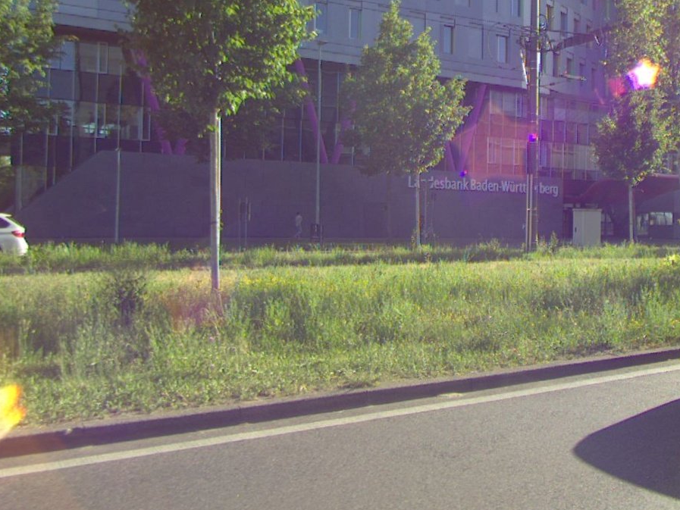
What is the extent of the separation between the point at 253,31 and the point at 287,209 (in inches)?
1581

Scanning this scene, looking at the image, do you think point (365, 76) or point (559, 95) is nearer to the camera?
point (365, 76)

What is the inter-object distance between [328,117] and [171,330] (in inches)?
1842

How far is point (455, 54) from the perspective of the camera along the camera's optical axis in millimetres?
55701

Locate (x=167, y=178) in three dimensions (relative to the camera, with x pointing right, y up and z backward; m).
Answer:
(-10.54, 4.56, -46.33)

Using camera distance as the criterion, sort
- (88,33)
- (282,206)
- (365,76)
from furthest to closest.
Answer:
(282,206), (88,33), (365,76)

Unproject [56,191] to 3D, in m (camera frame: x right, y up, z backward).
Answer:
(-16.12, 3.52, -43.50)

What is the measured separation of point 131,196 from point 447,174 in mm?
23337

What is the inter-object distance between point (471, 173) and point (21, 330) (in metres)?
52.1

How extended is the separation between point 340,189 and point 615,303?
144 feet

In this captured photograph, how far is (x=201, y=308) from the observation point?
7.84 meters

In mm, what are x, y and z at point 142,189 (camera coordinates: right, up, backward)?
(-11888, 3828, -45718)

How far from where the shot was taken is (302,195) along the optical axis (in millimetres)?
50658

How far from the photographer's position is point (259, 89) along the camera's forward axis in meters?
10.6

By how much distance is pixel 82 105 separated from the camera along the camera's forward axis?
4988 cm

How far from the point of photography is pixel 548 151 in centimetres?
6892

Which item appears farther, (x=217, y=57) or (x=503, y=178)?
(x=503, y=178)

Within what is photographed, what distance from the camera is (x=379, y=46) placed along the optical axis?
39.6 metres

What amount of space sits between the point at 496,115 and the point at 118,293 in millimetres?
53883

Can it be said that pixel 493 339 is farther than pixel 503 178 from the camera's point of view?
No

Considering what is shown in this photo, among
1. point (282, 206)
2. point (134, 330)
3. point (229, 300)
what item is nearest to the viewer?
point (134, 330)

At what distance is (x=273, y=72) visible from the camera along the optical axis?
1048cm

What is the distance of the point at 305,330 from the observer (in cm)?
768
